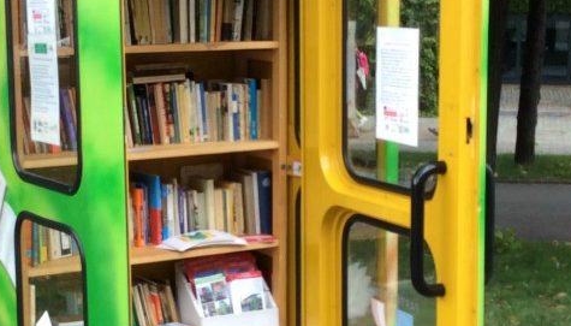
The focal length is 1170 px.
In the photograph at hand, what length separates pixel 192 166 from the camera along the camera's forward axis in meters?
4.54

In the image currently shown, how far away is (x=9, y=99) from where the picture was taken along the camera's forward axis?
12.3 feet

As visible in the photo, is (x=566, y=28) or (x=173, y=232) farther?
(x=566, y=28)

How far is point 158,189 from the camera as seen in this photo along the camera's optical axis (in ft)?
14.0

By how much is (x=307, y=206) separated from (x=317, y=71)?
415mm

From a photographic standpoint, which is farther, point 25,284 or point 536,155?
point 536,155

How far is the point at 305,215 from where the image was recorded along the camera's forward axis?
11.6 ft

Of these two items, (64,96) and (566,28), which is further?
(566,28)

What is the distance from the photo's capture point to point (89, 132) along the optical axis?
10.4 feet

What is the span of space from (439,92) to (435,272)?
444mm

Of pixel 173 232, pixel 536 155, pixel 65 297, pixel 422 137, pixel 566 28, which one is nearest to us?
pixel 422 137

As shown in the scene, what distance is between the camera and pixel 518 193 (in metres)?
12.8

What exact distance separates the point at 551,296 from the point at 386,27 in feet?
15.9

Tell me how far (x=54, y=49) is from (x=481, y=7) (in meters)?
1.33

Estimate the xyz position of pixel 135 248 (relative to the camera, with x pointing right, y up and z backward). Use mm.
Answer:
(-535, -304, -4171)

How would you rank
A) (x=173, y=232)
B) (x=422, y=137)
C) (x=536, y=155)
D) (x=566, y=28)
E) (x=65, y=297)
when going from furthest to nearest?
(x=566, y=28) → (x=536, y=155) → (x=173, y=232) → (x=65, y=297) → (x=422, y=137)

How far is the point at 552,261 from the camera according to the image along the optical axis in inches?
342

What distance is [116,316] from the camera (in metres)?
3.21

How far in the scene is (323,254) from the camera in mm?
3456

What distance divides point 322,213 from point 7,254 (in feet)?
3.54

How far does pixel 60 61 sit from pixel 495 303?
4.63 m

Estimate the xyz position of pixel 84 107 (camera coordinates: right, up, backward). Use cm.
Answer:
(-54, 15, -317)

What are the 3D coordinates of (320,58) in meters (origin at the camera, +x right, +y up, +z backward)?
(0.10, 0.30, -3.41)
